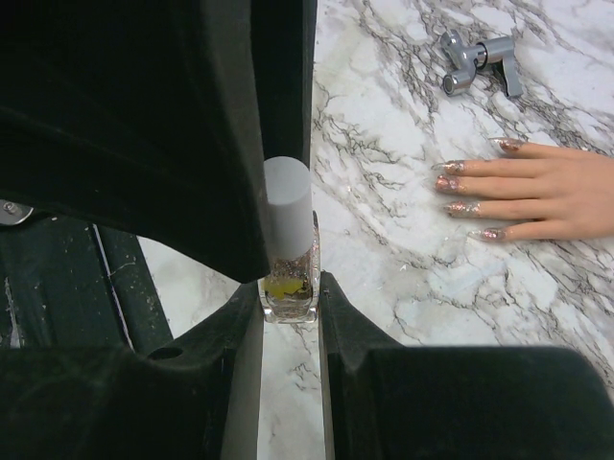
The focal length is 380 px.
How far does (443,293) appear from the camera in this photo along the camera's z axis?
281mm

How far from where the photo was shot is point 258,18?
8.4 centimetres

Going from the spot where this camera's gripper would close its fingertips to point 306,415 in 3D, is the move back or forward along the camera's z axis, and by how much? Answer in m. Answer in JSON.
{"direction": "forward", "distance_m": 0.091}

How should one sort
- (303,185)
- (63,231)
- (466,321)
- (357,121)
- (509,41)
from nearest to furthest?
(303,185) → (466,321) → (63,231) → (357,121) → (509,41)

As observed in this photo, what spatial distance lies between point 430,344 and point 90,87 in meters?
0.259

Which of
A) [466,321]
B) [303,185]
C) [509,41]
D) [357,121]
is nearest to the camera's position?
[303,185]

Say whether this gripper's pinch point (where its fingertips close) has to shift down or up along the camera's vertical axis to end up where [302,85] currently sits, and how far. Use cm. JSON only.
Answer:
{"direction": "up", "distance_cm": 5.7}

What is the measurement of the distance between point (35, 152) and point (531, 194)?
1.062 feet

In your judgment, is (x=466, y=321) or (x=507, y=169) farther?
(x=507, y=169)

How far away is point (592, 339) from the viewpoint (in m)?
0.270

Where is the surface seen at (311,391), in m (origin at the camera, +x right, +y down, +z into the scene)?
(0.001, 0.105, 0.246)

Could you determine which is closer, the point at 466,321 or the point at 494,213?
the point at 466,321

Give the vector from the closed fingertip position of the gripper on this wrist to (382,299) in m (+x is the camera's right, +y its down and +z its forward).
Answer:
(0.060, 0.030, 0.128)

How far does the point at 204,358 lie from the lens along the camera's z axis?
72 millimetres

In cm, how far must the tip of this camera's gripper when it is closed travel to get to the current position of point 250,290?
2.8

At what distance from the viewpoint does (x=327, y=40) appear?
41.0cm

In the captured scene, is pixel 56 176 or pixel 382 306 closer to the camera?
pixel 56 176

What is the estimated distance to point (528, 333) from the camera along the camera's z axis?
270 mm

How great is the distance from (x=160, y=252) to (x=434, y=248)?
21.3 centimetres

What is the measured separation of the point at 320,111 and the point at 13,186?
31.7cm

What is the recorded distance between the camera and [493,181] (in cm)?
30.4

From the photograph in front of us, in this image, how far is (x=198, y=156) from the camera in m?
0.064

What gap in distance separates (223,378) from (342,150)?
29.3 centimetres

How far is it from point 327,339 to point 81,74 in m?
0.072

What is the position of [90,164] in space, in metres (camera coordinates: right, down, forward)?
(-0.042, -0.013, 0.071)

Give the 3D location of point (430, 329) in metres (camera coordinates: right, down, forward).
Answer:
(0.086, 0.069, 0.268)

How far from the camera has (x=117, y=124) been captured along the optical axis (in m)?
0.062
